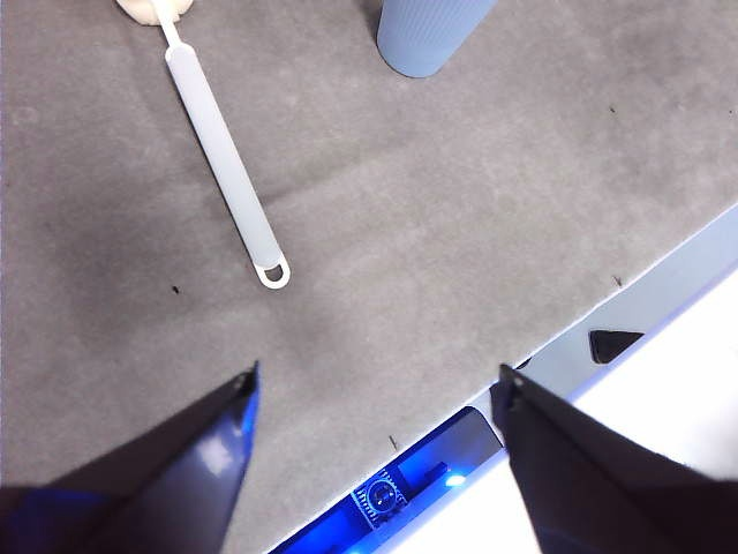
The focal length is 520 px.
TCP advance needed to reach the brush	8.6 inches
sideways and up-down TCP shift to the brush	left: 3.8 inches, then up: 1.4 inches
